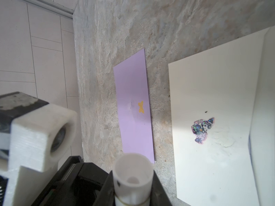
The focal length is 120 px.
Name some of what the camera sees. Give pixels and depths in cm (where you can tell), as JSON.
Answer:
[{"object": "white tube", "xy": [132, 171]}, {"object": "small sticker", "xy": [202, 130], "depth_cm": 17.0}, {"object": "purple letter", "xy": [133, 80], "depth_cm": 26.5}, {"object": "cream envelope", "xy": [211, 89], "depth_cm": 16.2}]

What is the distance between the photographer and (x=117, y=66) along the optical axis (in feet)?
1.01

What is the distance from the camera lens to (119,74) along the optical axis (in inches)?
11.91

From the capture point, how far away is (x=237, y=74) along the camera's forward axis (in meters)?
0.14

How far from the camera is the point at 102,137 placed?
40.7 cm

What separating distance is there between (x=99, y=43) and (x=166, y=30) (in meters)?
0.25

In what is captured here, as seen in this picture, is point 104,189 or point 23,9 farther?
point 23,9

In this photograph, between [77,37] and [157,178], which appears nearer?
[157,178]

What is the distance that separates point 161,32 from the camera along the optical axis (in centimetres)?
21.6

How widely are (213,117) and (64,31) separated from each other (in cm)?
73.3

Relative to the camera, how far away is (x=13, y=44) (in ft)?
1.53

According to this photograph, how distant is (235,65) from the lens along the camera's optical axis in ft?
0.48

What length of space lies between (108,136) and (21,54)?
517mm

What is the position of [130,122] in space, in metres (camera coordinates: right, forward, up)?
(-0.019, 0.282, -0.047)

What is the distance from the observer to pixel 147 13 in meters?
0.23

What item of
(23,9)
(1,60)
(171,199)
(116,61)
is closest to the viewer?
(171,199)

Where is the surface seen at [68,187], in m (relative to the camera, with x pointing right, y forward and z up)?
(-0.060, 0.093, -0.069)
